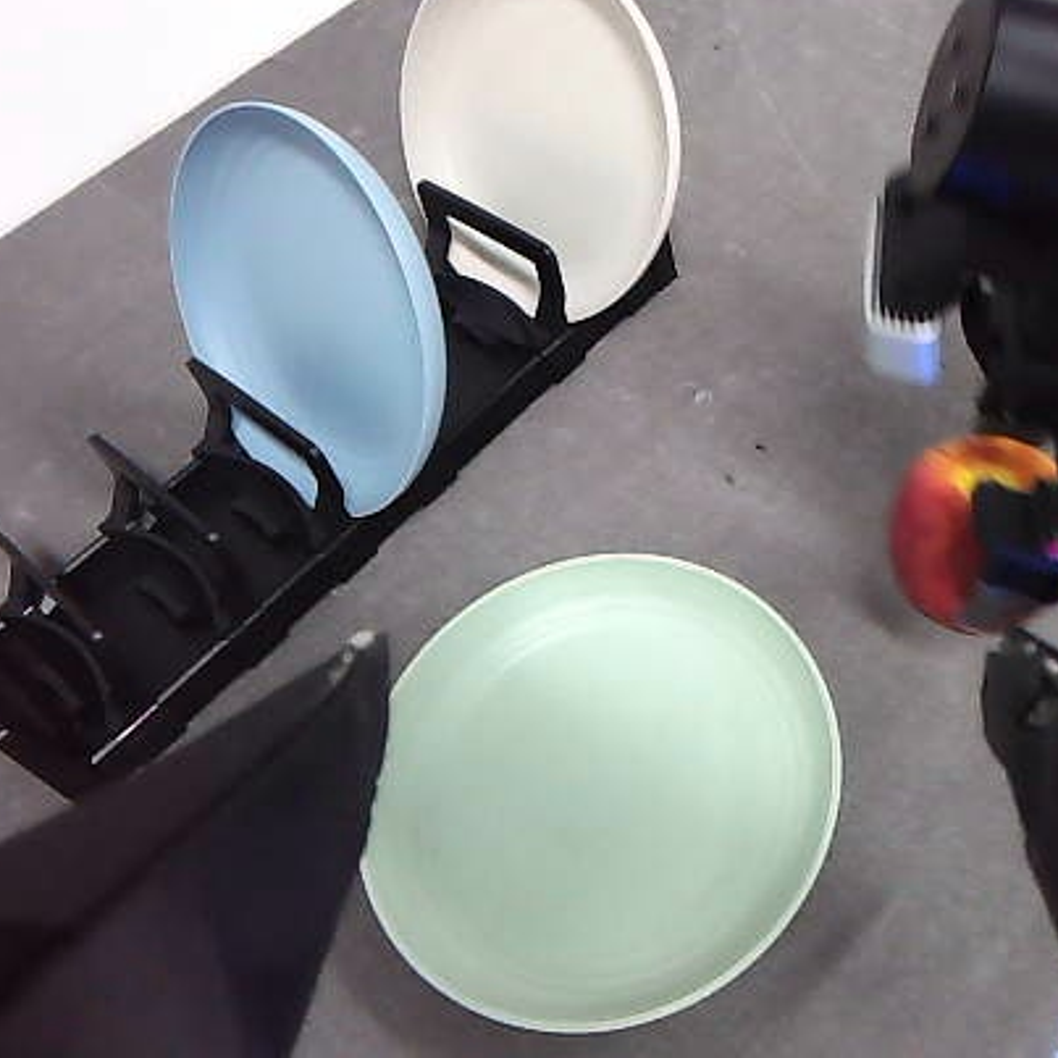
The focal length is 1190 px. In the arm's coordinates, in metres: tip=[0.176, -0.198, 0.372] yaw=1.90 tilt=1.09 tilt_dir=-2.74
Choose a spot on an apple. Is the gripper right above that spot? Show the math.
Apple: at (938, 557)
Spot straight below the gripper: below the image
Offset right in the image ≈ 0.058 m
Offset up in the image ≈ 0.195 m
Image right, in the arm's axes = (cos(yaw), sin(yaw)) = (cos(1.90), sin(1.90)) = (-0.323, 0.946)
Image up, in the arm's axes = (-sin(yaw), cos(yaw)) = (-0.946, -0.323)
Move = offset right × image right + offset up × image up = 0.058 × (-0.323, 0.946) + 0.195 × (-0.946, -0.323) = (-0.203, -0.008) m
Goal = tip + move = (0.176, -0.198) + (-0.203, -0.008) = (-0.027, -0.206) m
Distance to move = √((-0.203)² + (-0.008)²) = 0.203 m
Lined up (within 0.02 m)? 0.203 ≥ 0.02, so no
